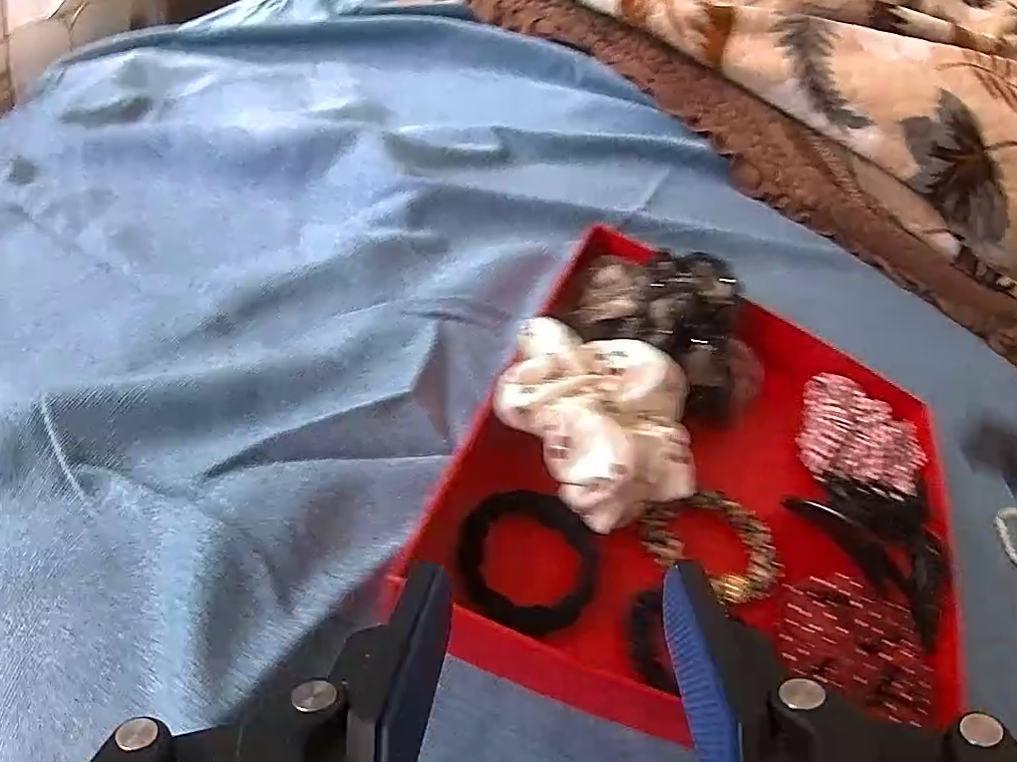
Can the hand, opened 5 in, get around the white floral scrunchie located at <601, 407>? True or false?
true
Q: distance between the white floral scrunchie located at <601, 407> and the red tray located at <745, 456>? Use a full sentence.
The distance from the white floral scrunchie located at <601, 407> to the red tray located at <745, 456> is 4.3 in.
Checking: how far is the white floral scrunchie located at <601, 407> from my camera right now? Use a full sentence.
From the viewpoint of this photo, the white floral scrunchie located at <601, 407> is 8.7 in away.
